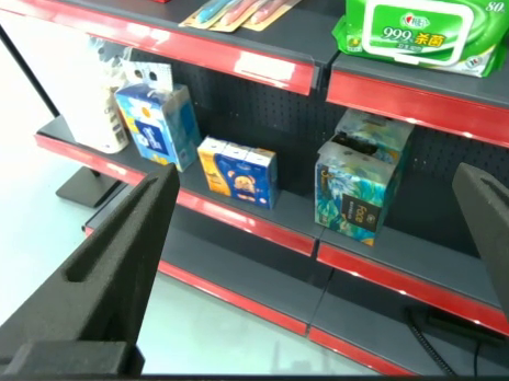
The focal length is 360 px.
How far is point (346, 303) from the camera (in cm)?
100.5
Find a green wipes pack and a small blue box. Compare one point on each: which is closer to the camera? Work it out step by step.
Green wipes pack: pixel (429, 26), depth: about 39.2 cm
Small blue box: pixel (156, 111), depth: about 74.4 cm
Comparison: 39.2 < 74.4
Closer to the camera: green wipes pack
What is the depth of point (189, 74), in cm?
95.2
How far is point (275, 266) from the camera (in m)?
1.077
